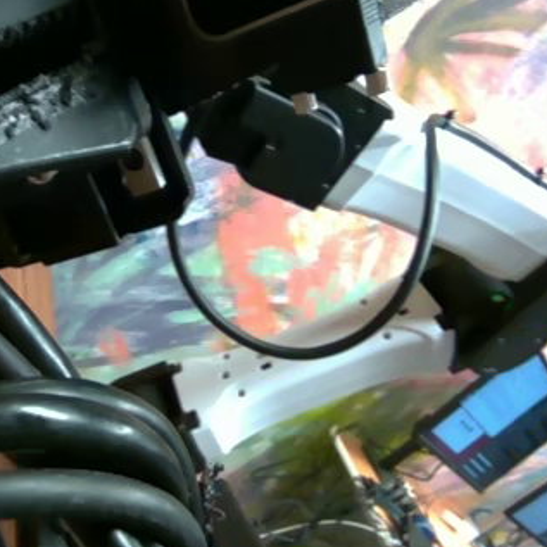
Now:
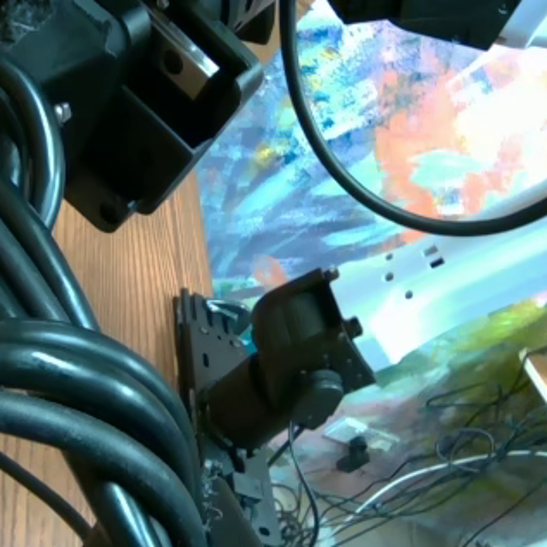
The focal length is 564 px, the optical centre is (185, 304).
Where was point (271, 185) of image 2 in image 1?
[121, 262]
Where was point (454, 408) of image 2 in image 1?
[275, 479]
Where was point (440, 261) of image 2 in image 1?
[269, 364]
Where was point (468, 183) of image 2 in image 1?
[294, 277]
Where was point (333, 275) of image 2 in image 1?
[176, 368]
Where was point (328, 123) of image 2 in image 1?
hidden
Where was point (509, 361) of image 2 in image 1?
[322, 436]
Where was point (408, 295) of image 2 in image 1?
[240, 394]
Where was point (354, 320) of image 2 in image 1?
[193, 412]
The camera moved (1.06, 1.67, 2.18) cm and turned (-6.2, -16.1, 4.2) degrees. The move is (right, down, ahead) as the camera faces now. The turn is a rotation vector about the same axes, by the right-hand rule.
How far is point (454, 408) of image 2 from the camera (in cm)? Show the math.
In image 1: (275, 479)
Lens distortion: small
Without the rotation = (275, 479) rotated by (6.2, 16.1, -4.2) degrees = (456, 413)
Parallax in y = 413 - 408 = 5 px, too small to triangulate
Depth: about 151.9 cm
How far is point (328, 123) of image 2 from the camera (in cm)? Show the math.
In image 1: hidden, so can't triangulate
Depth: about 89.2 cm
